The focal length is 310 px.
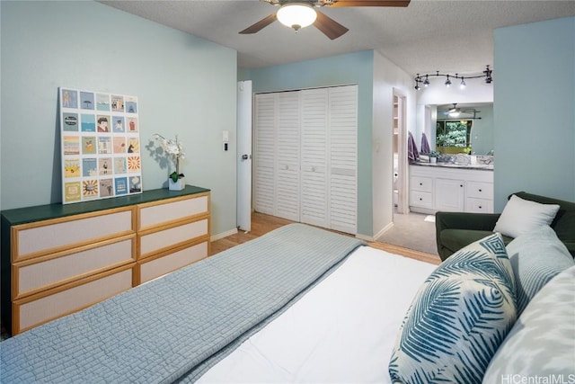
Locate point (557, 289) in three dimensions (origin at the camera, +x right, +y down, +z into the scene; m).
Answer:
(0.66, 0.24, 0.75)

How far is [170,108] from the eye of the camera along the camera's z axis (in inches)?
130

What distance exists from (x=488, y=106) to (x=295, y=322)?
552cm

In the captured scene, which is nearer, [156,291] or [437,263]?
[156,291]

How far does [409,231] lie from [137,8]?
4.20m

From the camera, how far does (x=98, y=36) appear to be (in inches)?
105

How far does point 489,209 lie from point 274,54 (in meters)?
3.99

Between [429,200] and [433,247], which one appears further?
[429,200]

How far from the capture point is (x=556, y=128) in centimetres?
294

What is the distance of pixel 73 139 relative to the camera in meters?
2.50

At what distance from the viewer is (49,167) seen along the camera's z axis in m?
2.46

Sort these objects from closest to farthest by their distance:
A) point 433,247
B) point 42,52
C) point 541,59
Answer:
point 42,52, point 541,59, point 433,247

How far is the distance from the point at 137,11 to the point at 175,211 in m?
1.88

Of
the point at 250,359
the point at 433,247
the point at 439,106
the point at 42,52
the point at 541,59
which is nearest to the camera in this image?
the point at 250,359

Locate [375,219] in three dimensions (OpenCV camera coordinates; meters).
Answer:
(1.21, 0.38, 4.20)

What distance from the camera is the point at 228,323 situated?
1.20 m

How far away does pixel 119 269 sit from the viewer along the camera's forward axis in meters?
2.49

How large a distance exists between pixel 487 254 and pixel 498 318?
1.07 feet

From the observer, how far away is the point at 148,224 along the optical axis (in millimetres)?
2693

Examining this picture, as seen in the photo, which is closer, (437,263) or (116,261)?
(116,261)

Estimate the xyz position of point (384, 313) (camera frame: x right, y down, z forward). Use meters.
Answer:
(0.40, 0.51, 1.28)

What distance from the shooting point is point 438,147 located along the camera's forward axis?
5875 mm

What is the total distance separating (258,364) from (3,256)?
2.22 m
